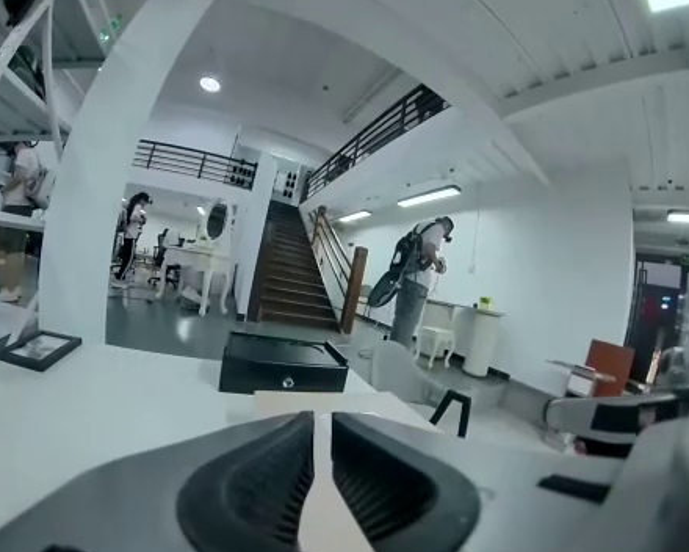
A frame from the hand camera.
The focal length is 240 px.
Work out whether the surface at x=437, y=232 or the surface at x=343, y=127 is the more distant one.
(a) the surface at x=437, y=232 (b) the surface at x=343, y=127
(b)
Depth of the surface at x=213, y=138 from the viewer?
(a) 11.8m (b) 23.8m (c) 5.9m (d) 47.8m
(c)
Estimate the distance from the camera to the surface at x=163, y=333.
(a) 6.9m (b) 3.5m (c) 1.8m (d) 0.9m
(c)
